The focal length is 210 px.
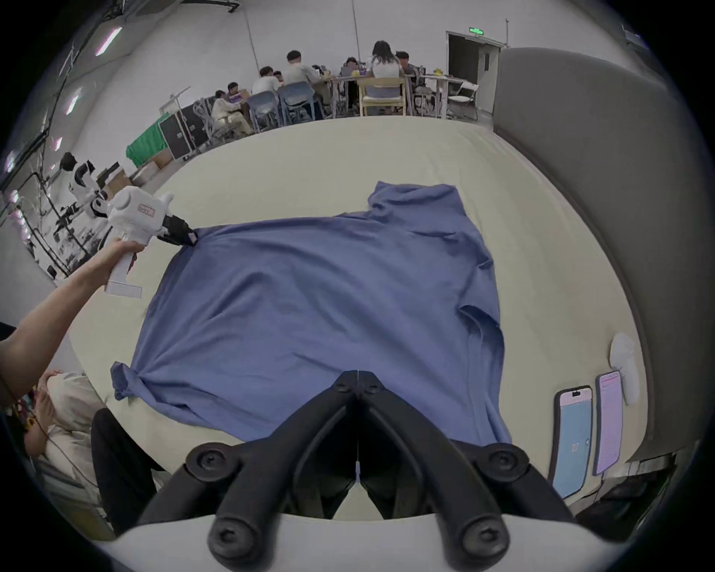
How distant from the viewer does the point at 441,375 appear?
0.677 ft

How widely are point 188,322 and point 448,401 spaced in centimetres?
38.4

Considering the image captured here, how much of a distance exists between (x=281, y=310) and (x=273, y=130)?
4.173 ft

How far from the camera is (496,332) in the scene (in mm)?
221

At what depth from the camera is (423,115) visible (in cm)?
275.7

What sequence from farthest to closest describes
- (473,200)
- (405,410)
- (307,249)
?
1. (473,200)
2. (307,249)
3. (405,410)

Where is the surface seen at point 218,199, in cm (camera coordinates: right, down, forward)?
(-41.4, -25.9, 51.3)

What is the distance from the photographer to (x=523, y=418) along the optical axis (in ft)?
0.552

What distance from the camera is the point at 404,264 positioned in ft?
0.966

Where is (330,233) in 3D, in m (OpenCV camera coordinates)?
(-0.045, -0.089, 0.345)

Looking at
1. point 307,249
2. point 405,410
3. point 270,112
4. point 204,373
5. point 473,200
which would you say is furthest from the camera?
point 270,112

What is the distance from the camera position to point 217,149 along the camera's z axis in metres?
1.034

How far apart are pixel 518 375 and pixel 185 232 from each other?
65.5cm

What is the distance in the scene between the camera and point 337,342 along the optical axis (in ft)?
0.801

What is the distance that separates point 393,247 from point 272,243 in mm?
201

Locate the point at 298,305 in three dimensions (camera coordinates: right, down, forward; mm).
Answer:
(-79, 25, 279)

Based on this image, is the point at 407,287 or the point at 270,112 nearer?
the point at 407,287

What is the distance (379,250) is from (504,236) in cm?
24.4

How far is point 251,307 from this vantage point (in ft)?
0.923

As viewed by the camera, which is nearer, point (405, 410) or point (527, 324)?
point (405, 410)

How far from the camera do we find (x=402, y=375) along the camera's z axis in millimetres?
213

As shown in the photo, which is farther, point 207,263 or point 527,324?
point 207,263

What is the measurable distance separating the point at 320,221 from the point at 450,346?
0.282 meters
